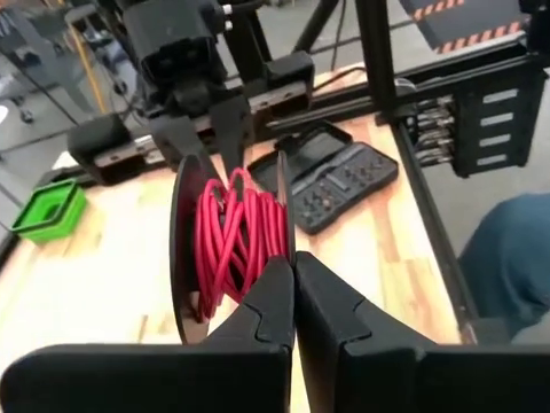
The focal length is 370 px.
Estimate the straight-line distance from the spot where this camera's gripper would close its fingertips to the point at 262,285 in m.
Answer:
0.028

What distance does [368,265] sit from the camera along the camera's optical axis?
17.78 inches

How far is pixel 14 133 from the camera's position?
3335 millimetres

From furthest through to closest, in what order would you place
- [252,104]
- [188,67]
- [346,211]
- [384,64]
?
[384,64] → [346,211] → [252,104] → [188,67]

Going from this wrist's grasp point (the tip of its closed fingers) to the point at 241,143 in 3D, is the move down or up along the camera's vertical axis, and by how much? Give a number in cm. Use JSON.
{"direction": "up", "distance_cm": 6.6}

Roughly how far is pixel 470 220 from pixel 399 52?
4.134ft

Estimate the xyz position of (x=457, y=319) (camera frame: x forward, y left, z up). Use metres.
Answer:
(0.378, -0.182, -0.113)

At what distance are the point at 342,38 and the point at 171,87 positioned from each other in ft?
8.876

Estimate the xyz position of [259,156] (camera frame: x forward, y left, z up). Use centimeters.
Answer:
(66.9, 2.9, 9.0)

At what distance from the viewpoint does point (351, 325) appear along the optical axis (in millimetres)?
66

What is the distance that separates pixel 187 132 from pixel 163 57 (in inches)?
2.04

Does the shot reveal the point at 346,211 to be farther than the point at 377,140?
No

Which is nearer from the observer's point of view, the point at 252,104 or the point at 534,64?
the point at 252,104

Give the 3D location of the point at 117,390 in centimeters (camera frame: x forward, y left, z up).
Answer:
(3.4, 1.5, -1.7)

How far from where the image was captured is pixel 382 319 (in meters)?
0.068

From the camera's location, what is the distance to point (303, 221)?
1.673ft

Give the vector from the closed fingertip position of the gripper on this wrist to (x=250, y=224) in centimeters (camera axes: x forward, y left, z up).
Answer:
(1.1, 1.2, 1.4)

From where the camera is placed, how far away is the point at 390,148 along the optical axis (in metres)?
0.582

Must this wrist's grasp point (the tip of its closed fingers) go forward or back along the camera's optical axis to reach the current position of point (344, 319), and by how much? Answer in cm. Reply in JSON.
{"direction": "back", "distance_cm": 4.2}

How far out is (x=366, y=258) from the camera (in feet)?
1.504

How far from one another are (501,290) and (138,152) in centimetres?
54.9

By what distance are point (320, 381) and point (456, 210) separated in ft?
4.829

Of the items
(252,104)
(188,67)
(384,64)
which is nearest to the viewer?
(188,67)

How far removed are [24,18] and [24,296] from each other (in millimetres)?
2425

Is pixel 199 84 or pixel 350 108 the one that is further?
pixel 350 108

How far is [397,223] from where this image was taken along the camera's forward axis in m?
0.482

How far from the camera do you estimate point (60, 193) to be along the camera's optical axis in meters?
0.739
